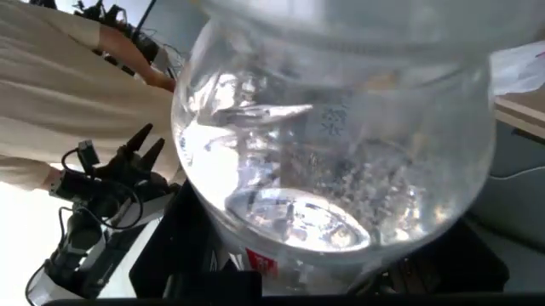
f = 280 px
Now determine: the point at (505, 195) or the point at (152, 188), which is farther from the camera?
[A] the point at (152, 188) [B] the point at (505, 195)

B

Now determine: the point at (535, 266) or the point at (57, 256), which is farther from the camera?
[A] the point at (57, 256) [B] the point at (535, 266)

B

If you stretched a string from the point at (129, 190) straight to the point at (62, 283), how long would it be?
[A] 0.242 m [B] 0.031 m [C] 0.061 m [D] 0.121 m

A

Find out if the point at (129, 190) is farther than 0.3 m from the camera
[A] Yes [B] No

A

Estimate how far from the lens the point at (62, 283) is.
[A] 0.155 m [B] 0.299 m [C] 0.576 m [D] 1.109 m

C

